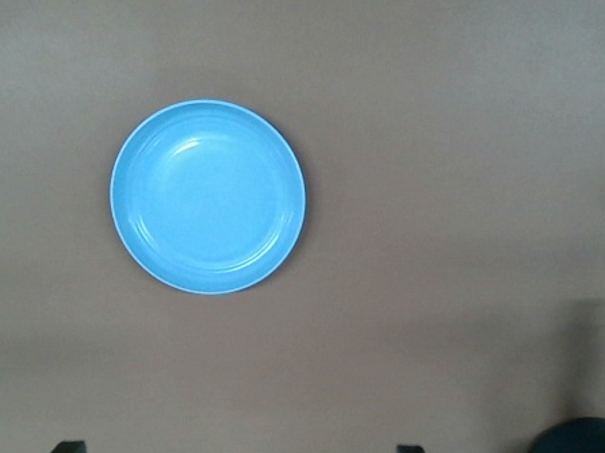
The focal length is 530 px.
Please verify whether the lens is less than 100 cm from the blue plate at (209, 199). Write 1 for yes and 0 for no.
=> 1
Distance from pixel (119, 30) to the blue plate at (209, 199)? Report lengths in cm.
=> 18.8 cm.
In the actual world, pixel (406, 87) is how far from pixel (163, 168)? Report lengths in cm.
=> 26.3 cm.
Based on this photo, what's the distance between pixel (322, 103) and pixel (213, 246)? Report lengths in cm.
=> 18.8 cm.
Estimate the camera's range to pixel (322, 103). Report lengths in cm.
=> 54.7 cm.
